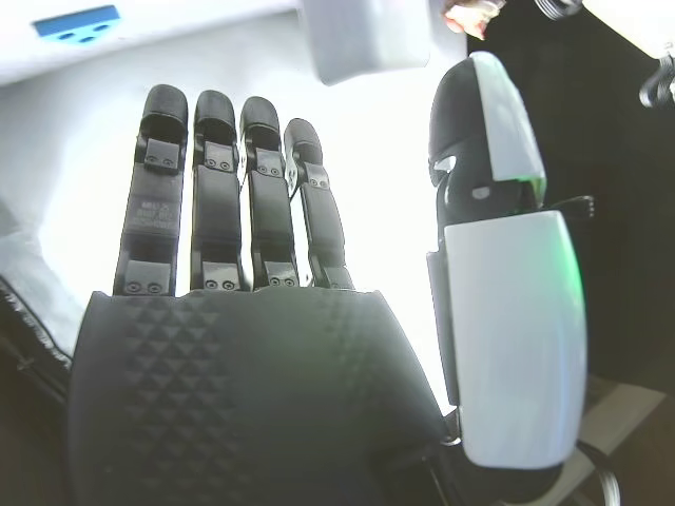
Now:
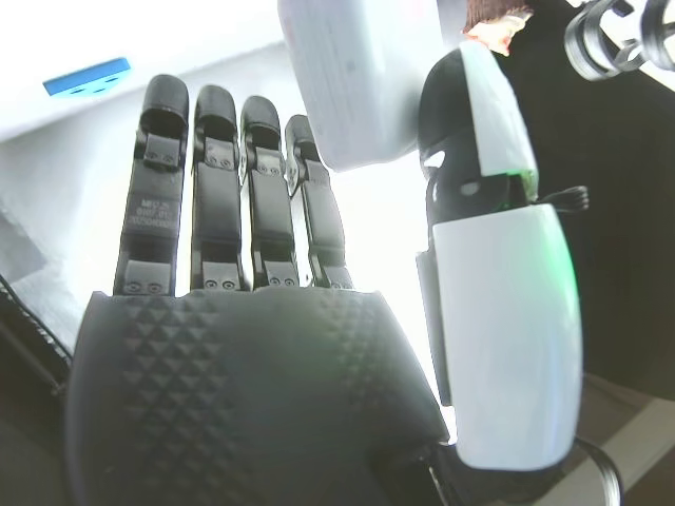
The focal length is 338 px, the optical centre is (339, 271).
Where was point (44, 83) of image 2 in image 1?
[33, 23]
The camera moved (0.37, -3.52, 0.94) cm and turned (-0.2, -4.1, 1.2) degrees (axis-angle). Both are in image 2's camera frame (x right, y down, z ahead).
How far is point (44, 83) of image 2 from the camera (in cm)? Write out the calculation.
Match in image 1: (33, 23)
Lens distortion: too large to triangulate
Depth by eye ≈ 20.7 cm
